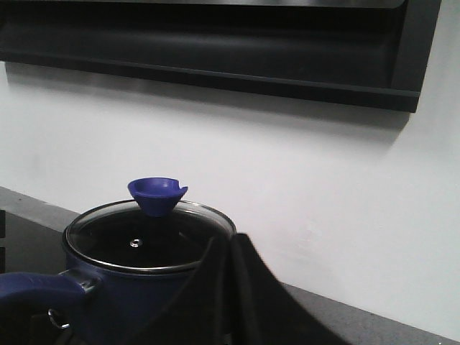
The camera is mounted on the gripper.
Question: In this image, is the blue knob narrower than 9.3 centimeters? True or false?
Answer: True.

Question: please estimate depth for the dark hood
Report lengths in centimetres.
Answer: 56.6 centimeters.

